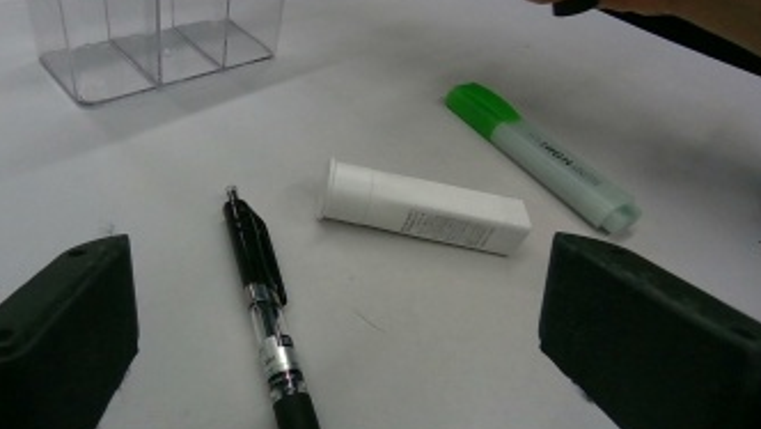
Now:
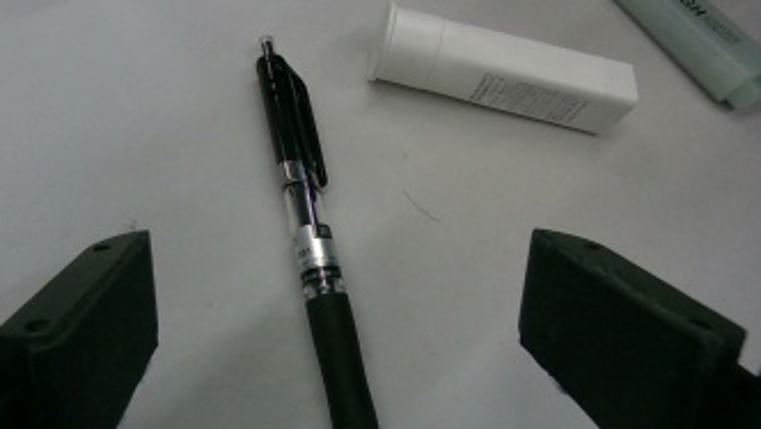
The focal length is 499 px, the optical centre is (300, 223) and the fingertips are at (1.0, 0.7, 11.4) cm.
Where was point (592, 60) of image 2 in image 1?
[492, 198]
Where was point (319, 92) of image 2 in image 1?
[277, 229]
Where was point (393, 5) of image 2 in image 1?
[332, 160]
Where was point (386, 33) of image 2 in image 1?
[328, 181]
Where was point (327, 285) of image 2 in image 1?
[292, 387]
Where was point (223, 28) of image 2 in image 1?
[195, 181]
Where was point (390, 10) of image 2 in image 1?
[331, 163]
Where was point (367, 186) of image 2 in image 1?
[322, 305]
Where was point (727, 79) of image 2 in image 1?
[598, 210]
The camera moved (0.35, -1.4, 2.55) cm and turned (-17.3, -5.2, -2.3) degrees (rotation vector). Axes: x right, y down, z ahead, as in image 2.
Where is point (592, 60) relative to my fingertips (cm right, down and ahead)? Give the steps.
Same point in image 1: (492, 198)
Lens distortion: small, but there's too little parallax to triangulate reliably
Depth by eye ≈ 17.1 cm
Right of the camera = (x - centre x) * depth / focal length = (592 - 300) * 17.1 / 499 = 10.0 cm
Down from the camera = (y - centre y) * depth / focal length = (60 - 223) * 17.1 / 499 = -5.6 cm
Offset = (right, down, depth) - fingertips = (10.0, -5.6, 17.1) - (1.0, 0.7, 11.4) = (9.0, -6.3, 5.7) cm
Between the fingers? no
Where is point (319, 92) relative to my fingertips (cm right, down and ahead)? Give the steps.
Same point in image 1: (277, 229)
Lens distortion: small
Corrected for the turn = (277, 229) rotated by (17.3, 5.2, 2.3) degrees = (326, 74)
Shift in y = 74 - 92 = -18 px
Pixels from centre = 74 - 223 = -149 px
Depth = (focal length * move down - pixels from centre * move ahead) / shift = (499 * (-1.4) - (-149) * 2.55) / (-18) = (-698.6 - (-379.95)) / (-18) = -318.65 / (-18) = 17.7 cm
Right of the camera = (x - centre x) * depth / focal length = (319 - 300) * 17.7 / 499 = 0.7 cm
Down from the camera = (y - centre y) * depth / focal length = (92 - 223) * 17.7 / 499 = -4.6 cm
Offset = (right, down, depth) - fingertips = (0.7, -4.6, 17.7) - (1.0, 0.7, 11.4) = (-0.3, -5.3, 6.3) cm
Between the fingers? no
